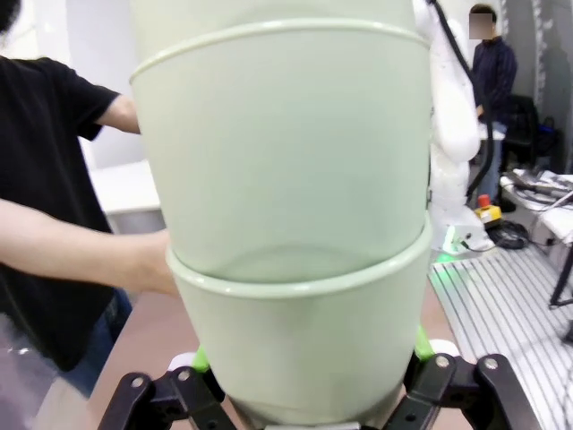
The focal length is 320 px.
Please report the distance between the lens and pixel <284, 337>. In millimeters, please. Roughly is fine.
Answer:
The depth is 70 mm.
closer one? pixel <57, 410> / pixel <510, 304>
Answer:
That would be pixel <510, 304>.
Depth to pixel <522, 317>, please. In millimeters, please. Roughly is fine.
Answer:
It's roughly 623 mm from the lens.
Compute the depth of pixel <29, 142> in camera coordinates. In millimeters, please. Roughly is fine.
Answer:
Roughly 427 mm.
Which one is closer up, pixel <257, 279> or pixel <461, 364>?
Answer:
That's pixel <257, 279>.
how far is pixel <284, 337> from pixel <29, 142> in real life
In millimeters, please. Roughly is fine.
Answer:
Approximately 600 mm.
